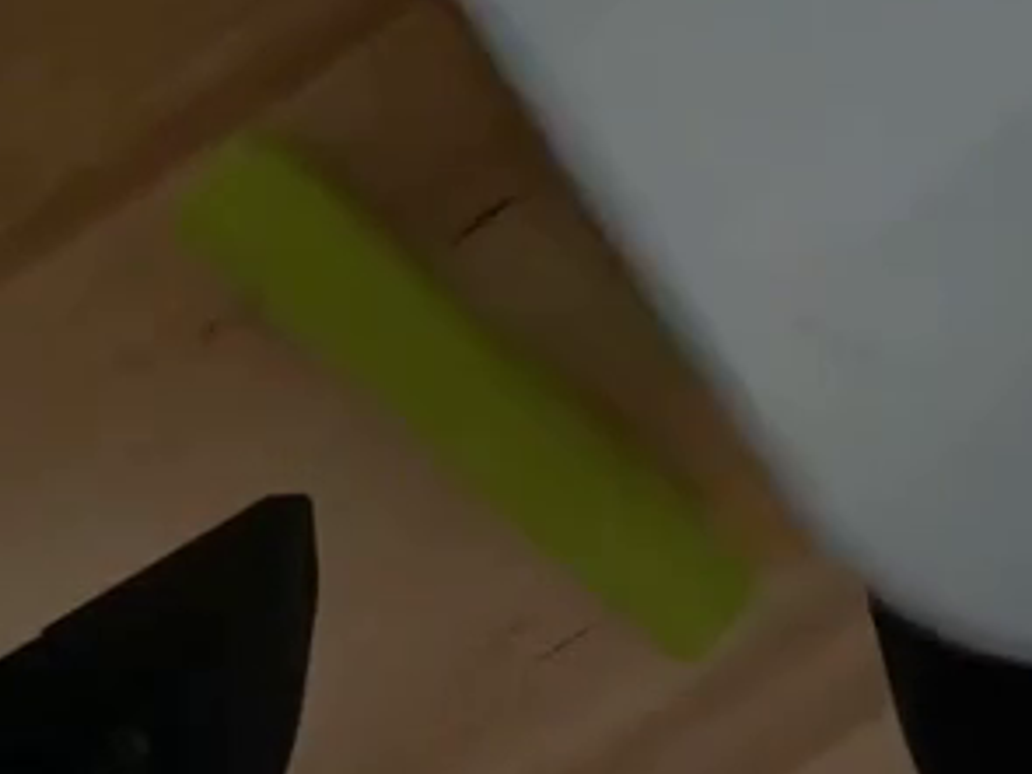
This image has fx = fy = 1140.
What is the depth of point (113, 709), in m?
0.066
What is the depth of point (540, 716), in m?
0.155
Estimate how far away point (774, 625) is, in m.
0.154
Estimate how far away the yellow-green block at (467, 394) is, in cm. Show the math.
True size: about 1.5 cm
Edges: (428, 440), (506, 350)
Size in pixels = sqrt((506 - 428)^2 + (440 - 350)^2) = 119 px
Depth = focal length * true size / size in pixels = 1140 * 1.5 / 119 = 14.4 cm
